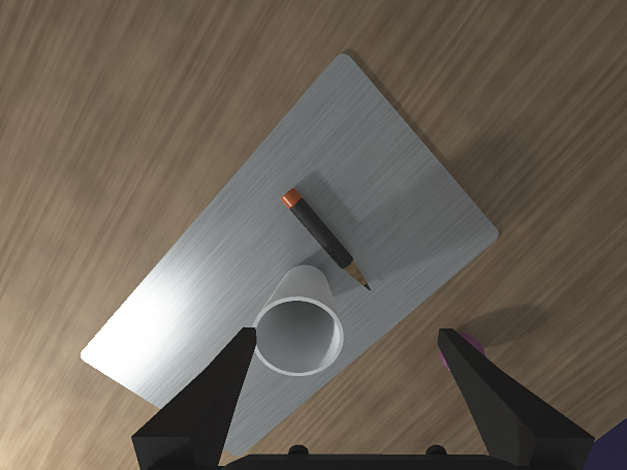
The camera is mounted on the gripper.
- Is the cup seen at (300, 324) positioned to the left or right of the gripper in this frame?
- Left
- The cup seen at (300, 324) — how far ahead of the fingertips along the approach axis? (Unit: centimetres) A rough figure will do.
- 10 cm
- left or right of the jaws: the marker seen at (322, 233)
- Left
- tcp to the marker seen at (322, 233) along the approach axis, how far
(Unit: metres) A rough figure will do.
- 0.12 m
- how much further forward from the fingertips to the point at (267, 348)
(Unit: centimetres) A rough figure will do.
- 6 cm
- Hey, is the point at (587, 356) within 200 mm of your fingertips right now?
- No
